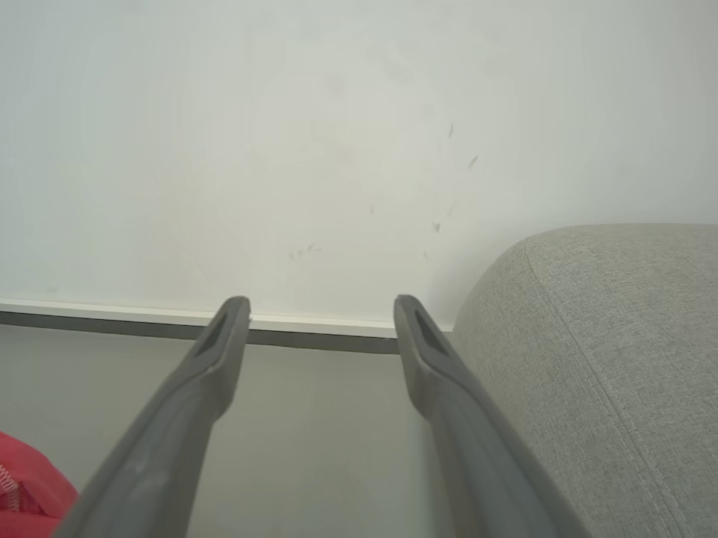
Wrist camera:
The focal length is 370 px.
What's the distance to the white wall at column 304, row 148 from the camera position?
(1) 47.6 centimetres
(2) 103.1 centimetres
1
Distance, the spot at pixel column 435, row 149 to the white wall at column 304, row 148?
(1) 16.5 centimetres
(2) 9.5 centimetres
1
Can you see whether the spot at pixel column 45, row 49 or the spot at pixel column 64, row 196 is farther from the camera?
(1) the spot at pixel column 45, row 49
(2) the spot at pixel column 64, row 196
2
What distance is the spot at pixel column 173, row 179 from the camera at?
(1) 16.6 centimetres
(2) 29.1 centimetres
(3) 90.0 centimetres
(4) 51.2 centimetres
4
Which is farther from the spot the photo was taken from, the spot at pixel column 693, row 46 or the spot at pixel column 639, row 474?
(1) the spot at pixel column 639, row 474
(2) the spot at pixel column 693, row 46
2
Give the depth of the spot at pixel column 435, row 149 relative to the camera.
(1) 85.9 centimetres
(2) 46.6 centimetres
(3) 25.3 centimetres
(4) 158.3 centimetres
2
